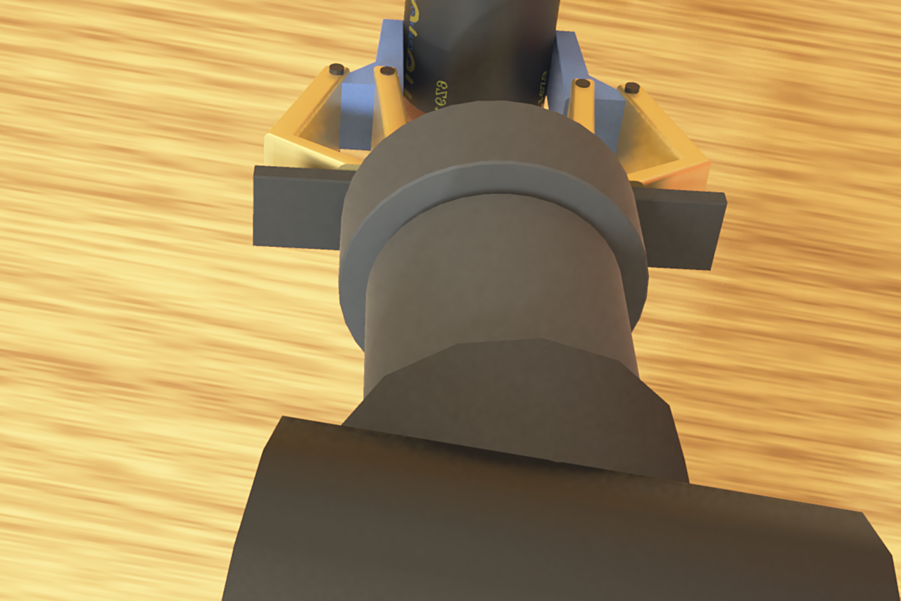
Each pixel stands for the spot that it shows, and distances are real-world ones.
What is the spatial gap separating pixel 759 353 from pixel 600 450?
374mm

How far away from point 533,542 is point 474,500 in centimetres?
1.3

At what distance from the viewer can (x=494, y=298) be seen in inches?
13.34

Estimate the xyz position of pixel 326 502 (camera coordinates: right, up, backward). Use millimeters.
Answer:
(-21, -35, -259)

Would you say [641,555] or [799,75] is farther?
[799,75]

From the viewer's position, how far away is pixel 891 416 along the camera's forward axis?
655mm

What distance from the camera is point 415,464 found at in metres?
0.27

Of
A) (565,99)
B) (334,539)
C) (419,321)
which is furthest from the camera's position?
(565,99)

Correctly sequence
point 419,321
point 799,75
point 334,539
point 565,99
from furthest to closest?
point 799,75 > point 565,99 > point 419,321 > point 334,539

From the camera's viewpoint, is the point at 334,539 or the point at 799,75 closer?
the point at 334,539

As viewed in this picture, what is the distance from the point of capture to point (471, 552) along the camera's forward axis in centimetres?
25.4

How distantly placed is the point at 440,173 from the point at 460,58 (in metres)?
0.10

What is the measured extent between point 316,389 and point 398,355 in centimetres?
32.0

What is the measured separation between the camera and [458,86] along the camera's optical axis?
1.532ft

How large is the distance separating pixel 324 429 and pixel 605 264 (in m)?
0.11

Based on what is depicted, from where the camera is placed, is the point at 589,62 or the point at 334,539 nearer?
the point at 334,539

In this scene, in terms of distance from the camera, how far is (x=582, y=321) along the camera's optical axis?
0.34 meters

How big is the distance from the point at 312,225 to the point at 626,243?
0.289 ft

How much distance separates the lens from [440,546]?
255 millimetres

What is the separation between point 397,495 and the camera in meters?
0.26

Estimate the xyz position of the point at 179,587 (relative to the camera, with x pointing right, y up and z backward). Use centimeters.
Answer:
(-11.7, -12.4, -65.3)

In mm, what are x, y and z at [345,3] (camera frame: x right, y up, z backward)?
(-46, 130, -663)

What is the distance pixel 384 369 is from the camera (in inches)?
13.47
